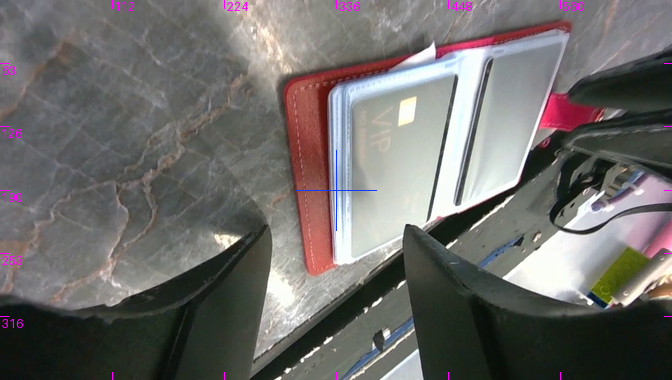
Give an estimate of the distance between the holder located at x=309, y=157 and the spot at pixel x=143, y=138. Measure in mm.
Straight line: 60 millimetres.
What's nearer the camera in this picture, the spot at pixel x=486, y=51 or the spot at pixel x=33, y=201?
Going with the spot at pixel x=33, y=201.
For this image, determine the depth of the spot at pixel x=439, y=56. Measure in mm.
The camera is 143 millimetres from the spot at pixel x=439, y=56.
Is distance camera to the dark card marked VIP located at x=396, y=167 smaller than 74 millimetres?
Nope.
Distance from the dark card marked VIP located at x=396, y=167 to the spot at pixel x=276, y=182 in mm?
Roughly 54 millimetres.
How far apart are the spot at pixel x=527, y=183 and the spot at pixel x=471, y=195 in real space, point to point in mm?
Close to 78 millimetres.
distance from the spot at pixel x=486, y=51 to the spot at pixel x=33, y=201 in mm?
Straight line: 174 millimetres.
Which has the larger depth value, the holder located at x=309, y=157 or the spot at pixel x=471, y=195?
Looks like the spot at pixel x=471, y=195.
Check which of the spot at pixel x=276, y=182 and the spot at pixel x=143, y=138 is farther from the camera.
The spot at pixel x=276, y=182.
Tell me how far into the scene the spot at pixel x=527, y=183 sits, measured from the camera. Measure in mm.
255 millimetres.
